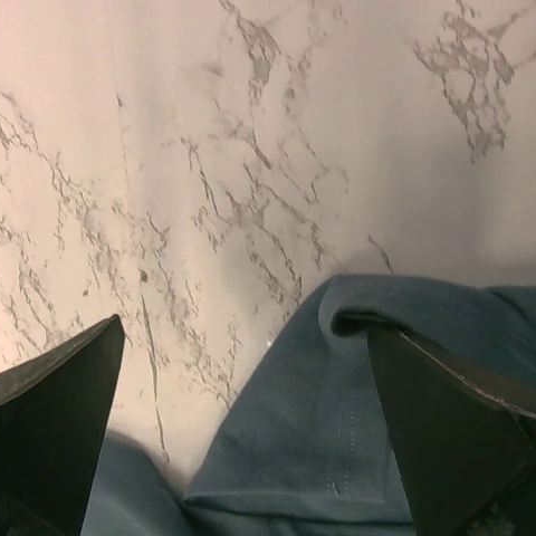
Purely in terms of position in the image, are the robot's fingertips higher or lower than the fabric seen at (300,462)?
higher

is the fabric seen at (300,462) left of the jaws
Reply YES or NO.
NO

